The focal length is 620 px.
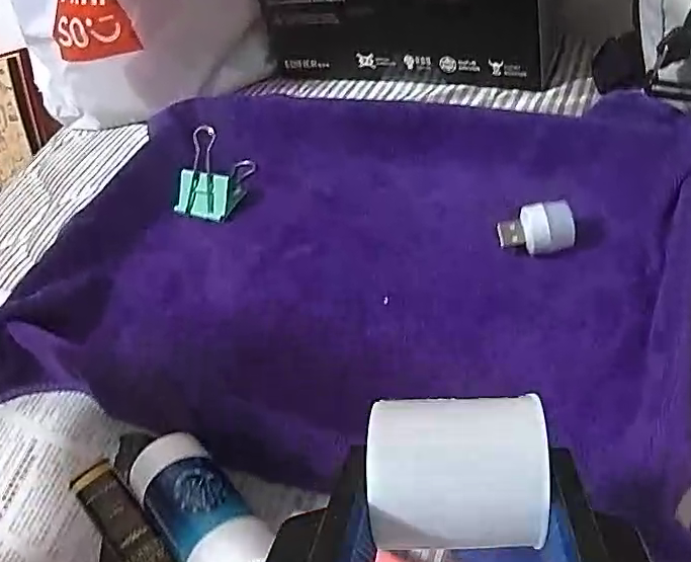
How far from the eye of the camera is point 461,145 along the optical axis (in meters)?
0.336

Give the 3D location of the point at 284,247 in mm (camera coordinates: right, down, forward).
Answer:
(-33, -18, 334)

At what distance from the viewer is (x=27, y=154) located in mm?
813

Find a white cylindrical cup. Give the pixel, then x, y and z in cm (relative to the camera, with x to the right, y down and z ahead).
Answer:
(459, 470), at (1.9, 3.2, 9.9)

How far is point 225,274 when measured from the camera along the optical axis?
33.2 cm

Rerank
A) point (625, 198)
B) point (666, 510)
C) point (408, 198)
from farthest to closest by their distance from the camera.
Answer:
point (408, 198) → point (625, 198) → point (666, 510)

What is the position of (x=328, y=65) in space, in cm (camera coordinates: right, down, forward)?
(-1.7, -16.4, 45.7)

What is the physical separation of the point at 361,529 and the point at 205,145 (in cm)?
35.5

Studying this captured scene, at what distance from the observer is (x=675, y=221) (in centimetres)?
24.5

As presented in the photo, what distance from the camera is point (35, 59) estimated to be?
1.651 feet

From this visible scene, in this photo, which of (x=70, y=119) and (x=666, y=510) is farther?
(x=70, y=119)

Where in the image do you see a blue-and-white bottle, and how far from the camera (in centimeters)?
(199, 505), 20.7 centimeters

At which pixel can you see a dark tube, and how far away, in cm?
[123, 536], 22.2 cm

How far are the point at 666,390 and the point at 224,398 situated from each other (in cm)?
16.3

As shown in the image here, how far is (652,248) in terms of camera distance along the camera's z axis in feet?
0.879

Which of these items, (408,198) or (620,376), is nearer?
(620,376)

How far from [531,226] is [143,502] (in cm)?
20.7

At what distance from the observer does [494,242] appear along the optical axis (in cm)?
30.0

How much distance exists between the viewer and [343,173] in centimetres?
36.7

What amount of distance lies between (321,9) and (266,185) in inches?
5.74
